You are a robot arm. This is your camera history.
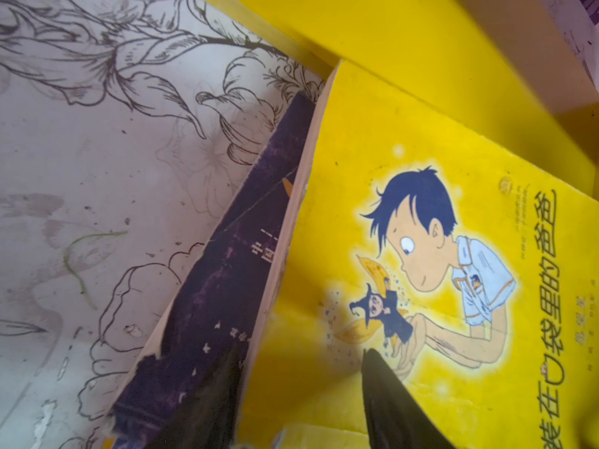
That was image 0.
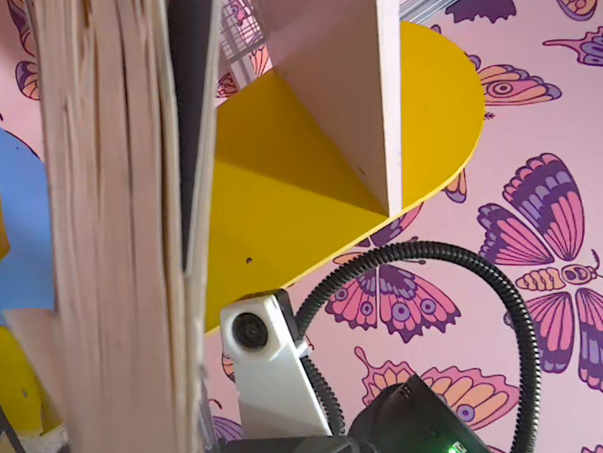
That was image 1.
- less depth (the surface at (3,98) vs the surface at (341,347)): the surface at (3,98)
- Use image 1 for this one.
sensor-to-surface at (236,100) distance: 23 inches
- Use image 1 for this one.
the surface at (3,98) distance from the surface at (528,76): 30 inches
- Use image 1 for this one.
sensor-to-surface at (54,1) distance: 3 inches
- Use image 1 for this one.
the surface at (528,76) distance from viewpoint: 37 inches
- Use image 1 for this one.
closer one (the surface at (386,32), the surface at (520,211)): the surface at (386,32)
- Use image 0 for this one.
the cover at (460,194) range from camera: 5 inches
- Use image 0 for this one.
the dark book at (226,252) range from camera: 4 inches
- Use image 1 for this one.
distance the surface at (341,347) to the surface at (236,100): 16 inches
